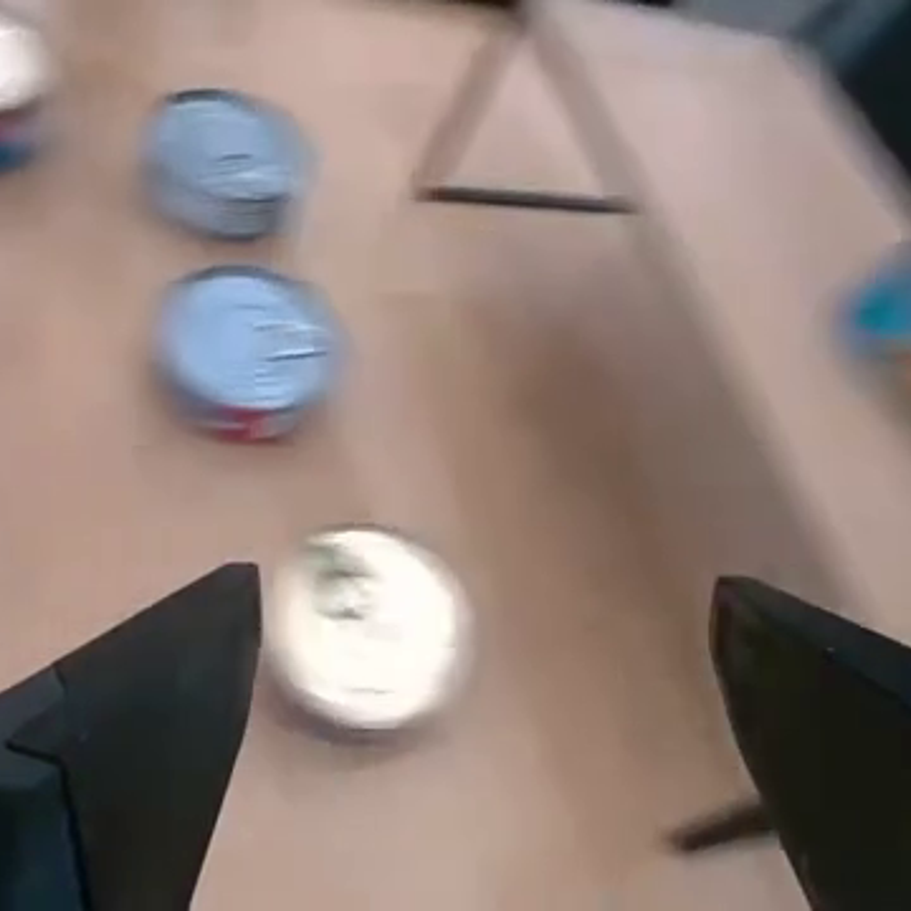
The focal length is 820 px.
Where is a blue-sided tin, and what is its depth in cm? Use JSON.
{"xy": [249, 337], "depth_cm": 38.8}
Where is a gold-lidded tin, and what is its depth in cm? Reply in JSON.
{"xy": [368, 636], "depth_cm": 32.3}
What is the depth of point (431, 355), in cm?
46.7
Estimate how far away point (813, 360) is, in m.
0.344
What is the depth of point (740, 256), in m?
0.364
